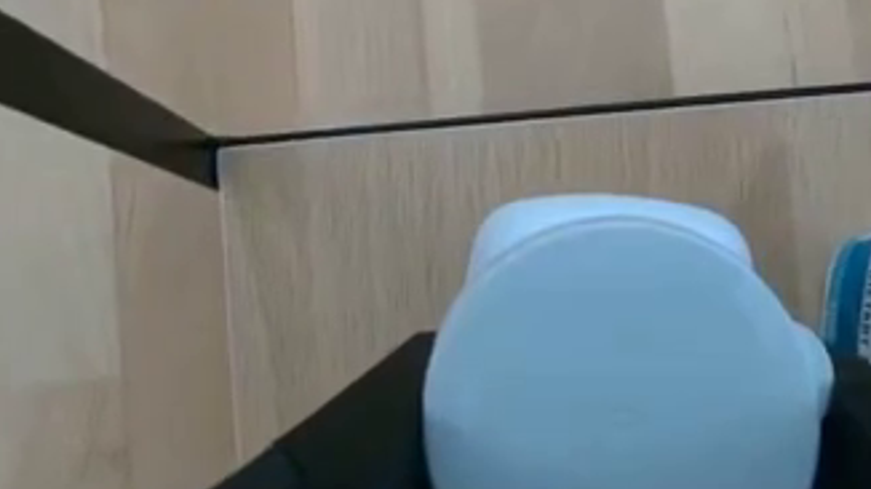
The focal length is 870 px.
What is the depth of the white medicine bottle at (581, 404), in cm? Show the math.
Physical size ≈ 3.8 cm
Edges: (425, 374), (819, 450)
Size in pixels = √((819 − 425)² + (450 − 374)²) = 401 px
Distance from the camera = focal length × physical size / size in pixels = 870 × 3.8 / 401 = 8.2 cm
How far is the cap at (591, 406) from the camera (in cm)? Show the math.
Physical size ≈ 3.8 cm
Edges: (425, 375), (819, 449)
Size in pixels = √((819 − 425)² + (449 − 375)²) = 401 px
Distance from the camera = focal length × physical size / size in pixels = 870 × 3.8 / 401 = 8.2 cm
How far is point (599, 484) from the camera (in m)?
0.08
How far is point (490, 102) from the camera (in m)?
0.22
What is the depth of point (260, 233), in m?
0.17
